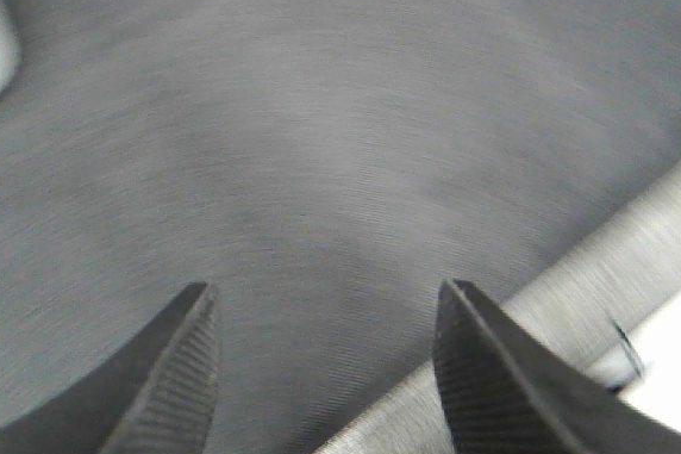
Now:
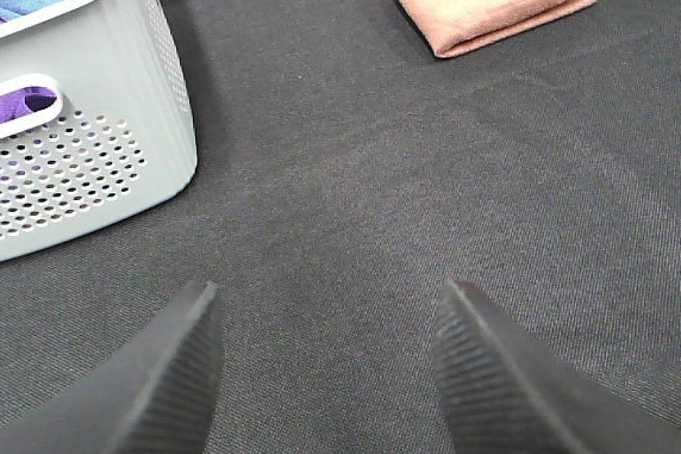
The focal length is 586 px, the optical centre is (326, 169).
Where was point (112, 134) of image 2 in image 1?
out of view
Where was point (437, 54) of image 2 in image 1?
out of view
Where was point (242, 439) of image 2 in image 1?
hidden
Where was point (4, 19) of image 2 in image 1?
out of view
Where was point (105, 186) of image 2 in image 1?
out of view
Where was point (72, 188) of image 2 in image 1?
out of view
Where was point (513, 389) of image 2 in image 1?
on the gripper
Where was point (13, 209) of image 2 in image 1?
out of view
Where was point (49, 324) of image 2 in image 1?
out of view
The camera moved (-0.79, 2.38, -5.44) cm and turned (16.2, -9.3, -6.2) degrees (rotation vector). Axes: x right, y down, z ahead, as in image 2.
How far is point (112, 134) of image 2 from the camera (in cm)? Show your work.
Match in image 1: out of view, so can't triangulate
Depth by eye ~ 37.8 cm
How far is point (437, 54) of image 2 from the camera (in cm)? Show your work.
Match in image 1: out of view, so can't triangulate
Depth by eye ~ 54.6 cm
